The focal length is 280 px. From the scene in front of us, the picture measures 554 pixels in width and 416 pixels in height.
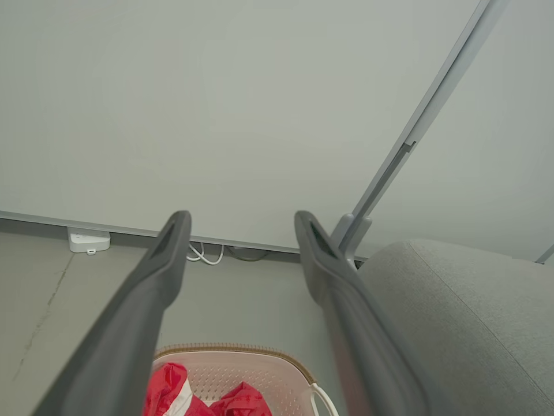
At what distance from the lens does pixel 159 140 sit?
596 millimetres

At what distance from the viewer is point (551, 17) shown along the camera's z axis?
0.70 metres

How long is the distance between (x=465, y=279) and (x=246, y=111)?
549 millimetres

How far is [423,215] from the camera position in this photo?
1012mm

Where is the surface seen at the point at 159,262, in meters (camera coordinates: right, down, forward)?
(-0.034, 0.016, 0.080)

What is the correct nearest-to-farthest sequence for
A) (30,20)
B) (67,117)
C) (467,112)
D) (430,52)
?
(30,20) < (67,117) < (430,52) < (467,112)

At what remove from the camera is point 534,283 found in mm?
634

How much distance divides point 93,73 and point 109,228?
369mm

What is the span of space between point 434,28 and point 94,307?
0.97 meters

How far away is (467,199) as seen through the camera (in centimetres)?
102.1

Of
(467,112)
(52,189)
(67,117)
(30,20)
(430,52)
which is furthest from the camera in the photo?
(467,112)

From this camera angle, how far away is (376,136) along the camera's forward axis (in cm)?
76.4

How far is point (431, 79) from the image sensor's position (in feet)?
2.34

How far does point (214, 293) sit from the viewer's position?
746 mm

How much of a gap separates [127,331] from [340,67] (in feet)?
2.24

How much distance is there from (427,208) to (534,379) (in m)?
0.65

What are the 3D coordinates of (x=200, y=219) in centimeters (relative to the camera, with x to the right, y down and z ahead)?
(-20.8, 3.1, 75.0)

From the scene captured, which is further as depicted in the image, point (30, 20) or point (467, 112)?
point (467, 112)

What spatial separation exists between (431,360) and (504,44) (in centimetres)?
75.9

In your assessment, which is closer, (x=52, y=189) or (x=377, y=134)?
(x=52, y=189)

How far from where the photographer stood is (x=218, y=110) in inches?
23.62

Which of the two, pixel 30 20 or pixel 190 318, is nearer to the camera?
pixel 30 20

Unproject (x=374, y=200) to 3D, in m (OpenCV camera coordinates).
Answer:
(0.296, -0.024, 0.900)
